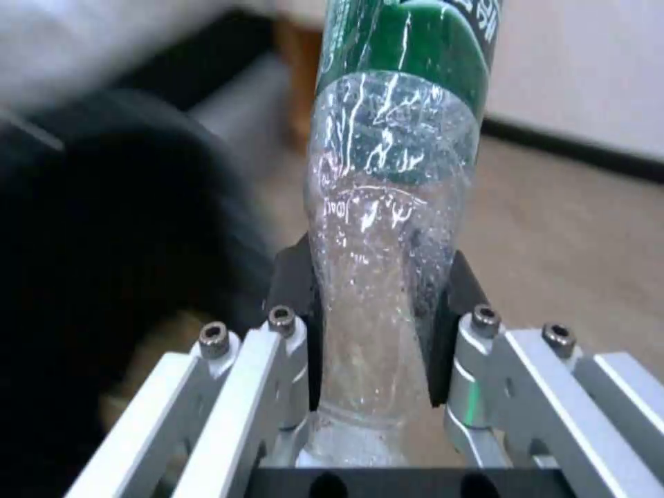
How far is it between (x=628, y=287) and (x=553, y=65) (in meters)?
0.418

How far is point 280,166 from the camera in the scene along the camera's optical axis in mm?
876

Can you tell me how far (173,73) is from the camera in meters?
0.585

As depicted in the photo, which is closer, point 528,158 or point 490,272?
point 490,272

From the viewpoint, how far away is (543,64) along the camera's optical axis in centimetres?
80.4

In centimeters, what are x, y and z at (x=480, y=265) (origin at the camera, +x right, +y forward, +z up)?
(30.3, 68.9, -2.5)

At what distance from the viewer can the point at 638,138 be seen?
0.763 meters

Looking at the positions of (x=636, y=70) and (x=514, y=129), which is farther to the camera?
(x=514, y=129)

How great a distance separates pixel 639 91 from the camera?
0.729 m

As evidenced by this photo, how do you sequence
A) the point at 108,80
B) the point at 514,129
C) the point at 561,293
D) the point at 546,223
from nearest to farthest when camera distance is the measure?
the point at 108,80
the point at 561,293
the point at 546,223
the point at 514,129

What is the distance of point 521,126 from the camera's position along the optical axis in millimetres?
887

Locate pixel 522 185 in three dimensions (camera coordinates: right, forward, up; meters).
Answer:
(0.474, 0.835, 0.119)

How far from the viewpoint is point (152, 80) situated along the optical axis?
0.558 meters

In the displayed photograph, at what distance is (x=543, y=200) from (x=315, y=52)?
60.9 cm

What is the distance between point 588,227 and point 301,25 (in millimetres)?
720

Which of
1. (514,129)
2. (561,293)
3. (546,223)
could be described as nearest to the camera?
(561,293)

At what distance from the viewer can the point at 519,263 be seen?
0.680 meters

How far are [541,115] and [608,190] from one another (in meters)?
0.206

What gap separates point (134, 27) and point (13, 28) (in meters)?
0.145

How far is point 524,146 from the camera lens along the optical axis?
2.969 ft

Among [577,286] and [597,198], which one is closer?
[577,286]

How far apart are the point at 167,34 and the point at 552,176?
2.940ft

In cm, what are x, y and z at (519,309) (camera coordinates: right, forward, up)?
(34.2, 61.4, -8.3)
